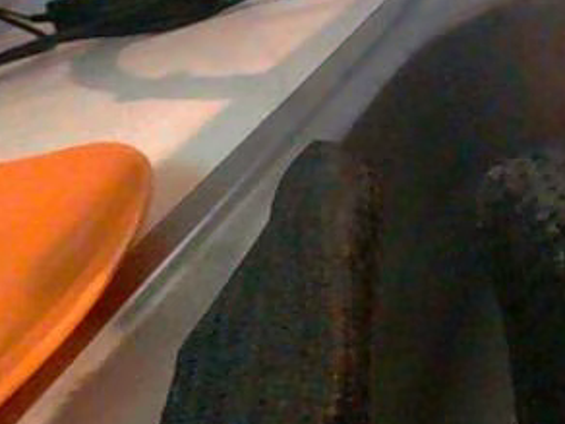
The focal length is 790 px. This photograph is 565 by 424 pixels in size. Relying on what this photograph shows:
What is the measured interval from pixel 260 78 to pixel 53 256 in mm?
159

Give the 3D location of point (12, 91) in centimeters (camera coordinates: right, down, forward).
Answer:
(-16.1, -7.3, 48.5)

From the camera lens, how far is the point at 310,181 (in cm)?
9.1

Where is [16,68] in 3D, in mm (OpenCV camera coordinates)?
(-179, -98, 541)

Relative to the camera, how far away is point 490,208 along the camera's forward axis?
96 millimetres

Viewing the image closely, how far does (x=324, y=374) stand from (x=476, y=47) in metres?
0.347

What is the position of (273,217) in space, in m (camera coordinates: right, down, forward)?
(-0.001, 0.001, 0.087)

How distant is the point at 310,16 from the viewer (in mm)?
451

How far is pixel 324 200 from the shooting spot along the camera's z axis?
0.281 ft

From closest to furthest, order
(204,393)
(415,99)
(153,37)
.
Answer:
(204,393) → (415,99) → (153,37)

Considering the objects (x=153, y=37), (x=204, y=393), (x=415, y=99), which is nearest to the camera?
(x=204, y=393)

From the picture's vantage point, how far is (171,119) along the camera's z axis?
356 millimetres

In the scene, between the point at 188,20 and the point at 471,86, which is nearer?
the point at 471,86

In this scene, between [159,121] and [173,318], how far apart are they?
173 mm

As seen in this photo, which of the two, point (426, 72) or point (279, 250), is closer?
point (279, 250)

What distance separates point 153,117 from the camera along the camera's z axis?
366 millimetres

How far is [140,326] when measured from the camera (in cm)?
20.1

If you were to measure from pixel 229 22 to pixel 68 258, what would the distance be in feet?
0.942

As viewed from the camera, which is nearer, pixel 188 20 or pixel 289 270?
pixel 289 270

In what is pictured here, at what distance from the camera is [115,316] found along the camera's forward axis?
0.208 m

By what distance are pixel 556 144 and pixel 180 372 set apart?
0.372m

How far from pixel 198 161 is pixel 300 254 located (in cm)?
22.5

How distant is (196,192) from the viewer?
26.7cm
